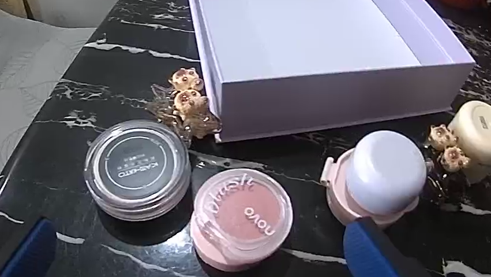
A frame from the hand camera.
Query: If the gripper picked up the white box at (314, 34), would it bring it closer to the camera or farther from the camera to place it at the round powder jar at (137, 165)?
Result: Closer.
Query: To reach the round powder jar at (137, 165), which way would the white box at (314, 34) need to slide across the image, right or left?
Result: Left.
Query: Does the round powder jar at (137, 165) come in narrower than 6in?
Result: Yes.
Query: Relative to where the round powder jar at (137, 165) is in the frame, is the white box at (314, 34) up or down?
Result: Up.
